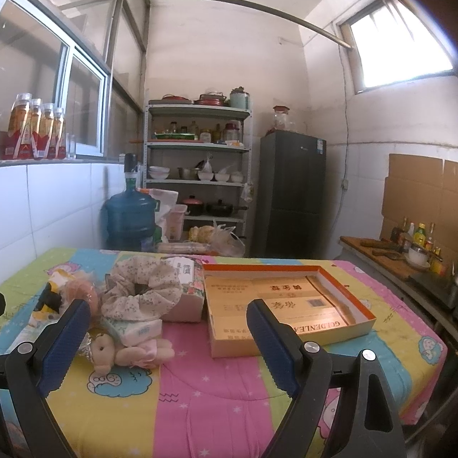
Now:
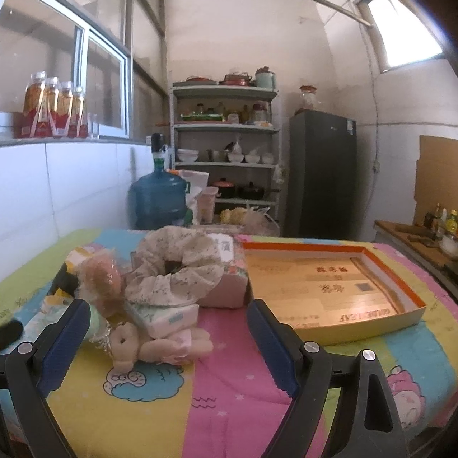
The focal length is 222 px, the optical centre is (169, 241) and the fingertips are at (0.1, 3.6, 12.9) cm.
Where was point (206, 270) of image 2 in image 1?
[167, 292]
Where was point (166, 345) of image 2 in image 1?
[137, 352]
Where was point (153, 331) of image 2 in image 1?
[126, 340]
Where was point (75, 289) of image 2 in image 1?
[59, 306]
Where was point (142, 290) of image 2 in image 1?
[116, 307]
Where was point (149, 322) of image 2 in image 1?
[122, 333]
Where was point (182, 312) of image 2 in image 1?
[149, 326]
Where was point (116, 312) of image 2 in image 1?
[93, 326]
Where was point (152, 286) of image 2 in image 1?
[124, 305]
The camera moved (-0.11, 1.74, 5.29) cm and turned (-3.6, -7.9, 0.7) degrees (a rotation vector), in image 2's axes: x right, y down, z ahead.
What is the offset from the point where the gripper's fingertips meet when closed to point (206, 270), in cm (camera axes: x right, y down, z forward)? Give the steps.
In image 1: (167, 292)
Lens distortion: small
Corrected for the turn = (167, 292) rotated by (3.6, 7.9, -0.7) degrees = (198, 278)
Parallax in x = 198 - 206 = -8 px, too small to triangulate
Estimated depth ~ 21.7 cm
Right of the camera = (x - centre x) * depth / focal length = (206 - 169) * 21.7 / 222 = 3.6 cm
Down from the camera = (y - centre y) * depth / focal length = (270 - 241) * 21.7 / 222 = 2.8 cm
From the fingertips = (right, down, depth) - fingertips = (3.6, 2.8, 21.7) - (0.1, 3.6, 12.9) = (3.5, -0.8, 8.8) cm
Is that point where the fingertips would close? no
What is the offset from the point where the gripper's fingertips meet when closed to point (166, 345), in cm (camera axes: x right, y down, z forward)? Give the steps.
In image 1: (137, 352)
Lens distortion: too large to triangulate
Estimated depth ~ 18.3 cm
Right of the camera ~ -0.3 cm
Down from the camera ~ 9.4 cm
From the fingertips = (right, down, depth) - fingertips = (-0.3, 9.4, 18.3) - (0.1, 3.6, 12.9) = (-0.4, 5.8, 5.4) cm
Is that point where the fingertips would close? no
